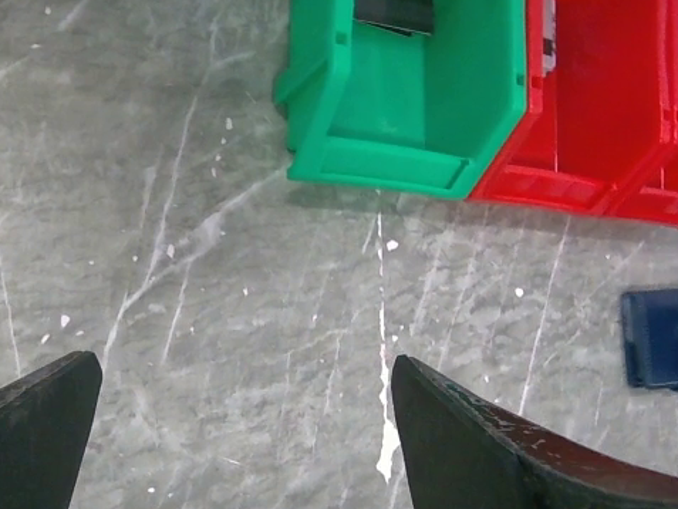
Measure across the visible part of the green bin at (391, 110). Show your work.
True size ≈ 13.3 cm
Edges: (280, 76), (525, 76)
Size in pixels = 525 − 280 = 245 px
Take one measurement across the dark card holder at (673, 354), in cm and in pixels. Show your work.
True size ≈ 7.8 cm
Edges: (671, 290), (671, 388)
Size in pixels = 388 − 290 = 98 px
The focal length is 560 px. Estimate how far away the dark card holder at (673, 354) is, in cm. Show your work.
Depth = focal length × true size / size in pixels = 560 × 7.8 / 98 = 44.6 cm
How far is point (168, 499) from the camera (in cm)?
30.4
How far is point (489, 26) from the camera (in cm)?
31.7
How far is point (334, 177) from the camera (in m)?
0.313
